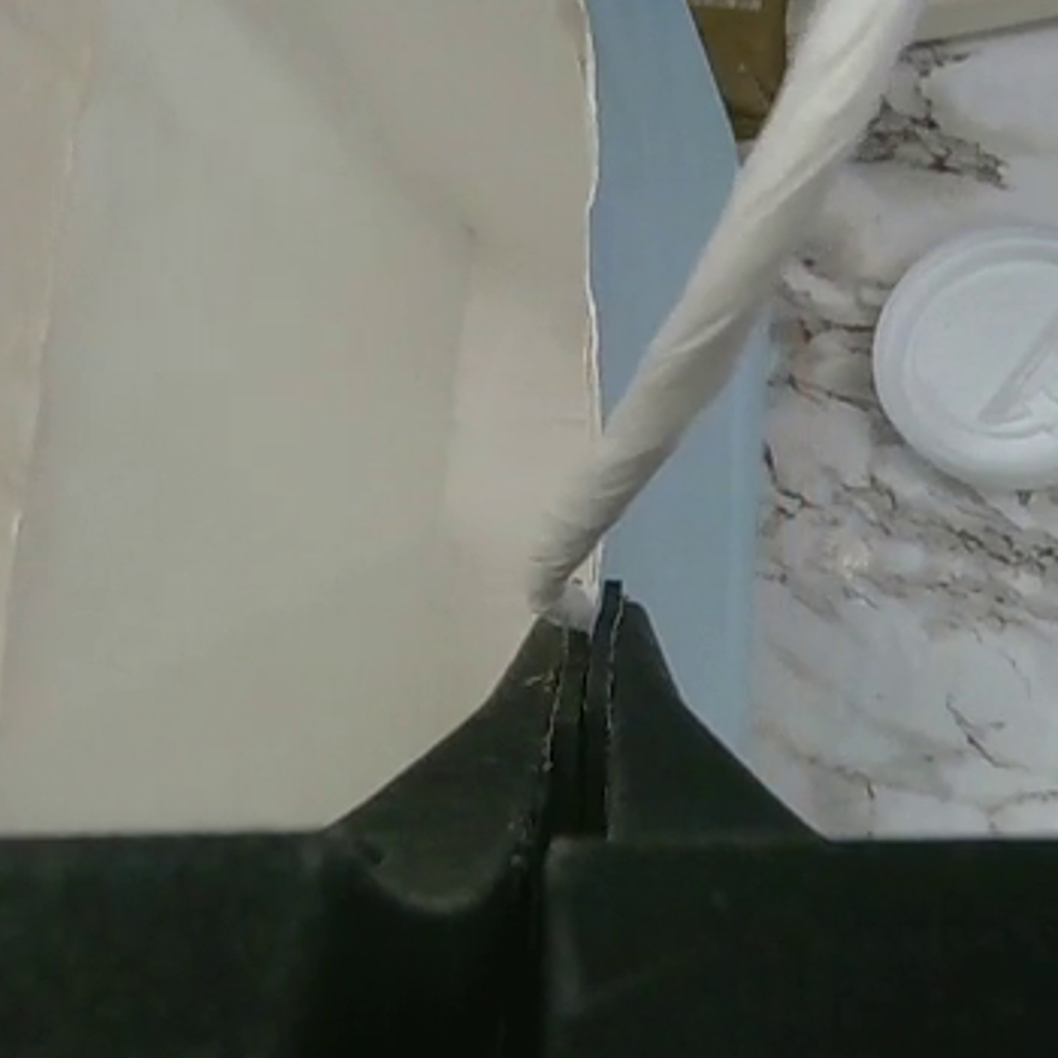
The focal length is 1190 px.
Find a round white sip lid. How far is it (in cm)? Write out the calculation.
Pixel: (1020, 358)
Edges: (1014, 225), (1014, 488)
Size in pixels = 488 - 225 = 263 px
True size: about 9.3 cm
Depth = focal length * true size / size in pixels = 1190 * 9.3 / 263 = 42.1 cm
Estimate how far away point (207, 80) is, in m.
0.26
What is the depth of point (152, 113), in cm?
25.1
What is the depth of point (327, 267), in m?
0.30
